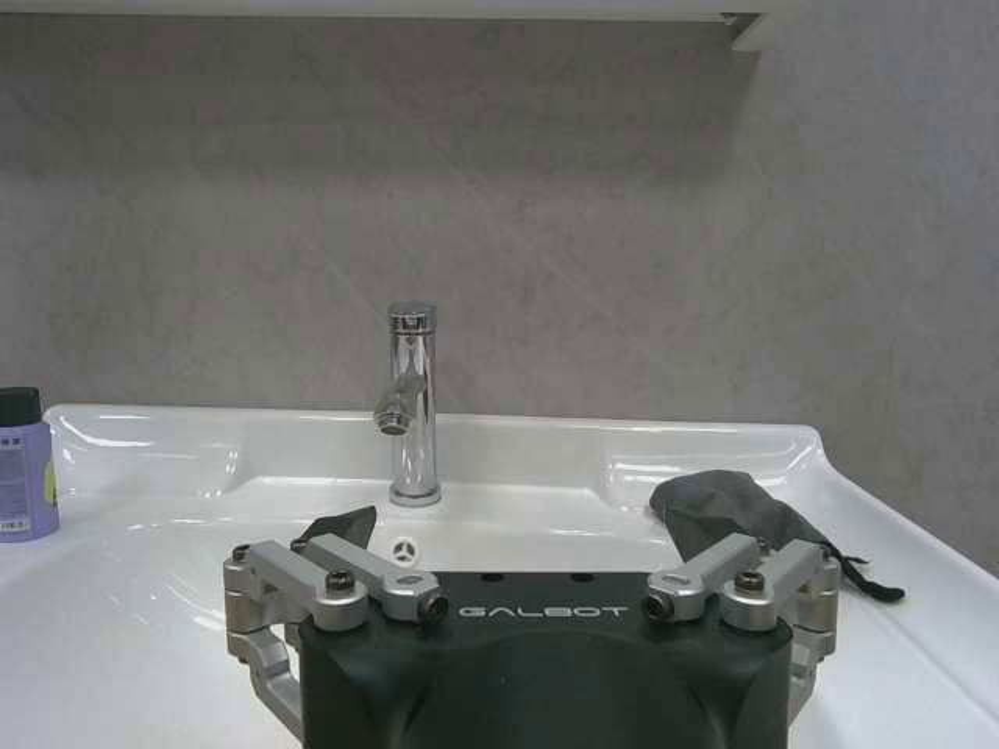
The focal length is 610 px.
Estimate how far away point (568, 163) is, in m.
0.568
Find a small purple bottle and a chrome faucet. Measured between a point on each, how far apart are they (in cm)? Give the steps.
Small purple bottle: at (25, 465), depth ≈ 45.9 cm
Chrome faucet: at (412, 400), depth ≈ 47.7 cm
Gap across the image ≈ 29.7 cm
Depth gap = 47.7 − 45.9 = 1.8 cm
Distance = √(gap across the image² + depth gap²) = √(29.7² + 1.8²) = 29.8 cm
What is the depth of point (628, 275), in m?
0.586
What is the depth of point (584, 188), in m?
0.571
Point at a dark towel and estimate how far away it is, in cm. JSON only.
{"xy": [729, 506], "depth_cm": 46.3}
